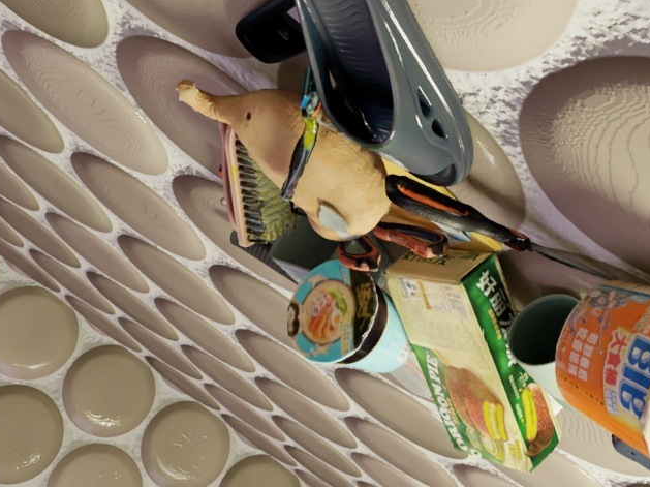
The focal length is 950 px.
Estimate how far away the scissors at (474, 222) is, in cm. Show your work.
Edges: (387, 176), (613, 279)
Real span across the line of sight ≈ 22.4 cm
Span in the image = √((613 − 387)² + (279 − 176)²) = 248 px
Depth = focal length × real span / span in the image = 950 × 22.4 / 248 = 85.8 cm
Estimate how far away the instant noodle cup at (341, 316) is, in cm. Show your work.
Edges: (287, 328), (404, 328)
Real span across the line of sight ≈ 12.6 cm
Span in the image = 404 − 287 = 117 px
Depth = focal length × real span / span in the image = 950 × 12.6 / 117 = 102.3 cm
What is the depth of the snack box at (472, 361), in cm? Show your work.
Edges: (438, 257), (522, 471)
Real span across the line of sight ≈ 24.0 cm
Span in the image = √((522 − 438)² + (471 − 257)²) = 230 px
Depth = focal length × real span / span in the image = 950 × 24.0 / 230 = 99.1 cm
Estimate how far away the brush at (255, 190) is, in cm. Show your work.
Edges: (226, 124), (265, 244)
Real span across the line of sight ≈ 13.3 cm
Span in the image = √((265 − 226)² + (244 − 124)²) = 126 px
Depth = focal length × real span / span in the image = 950 × 13.3 / 126 = 100.3 cm
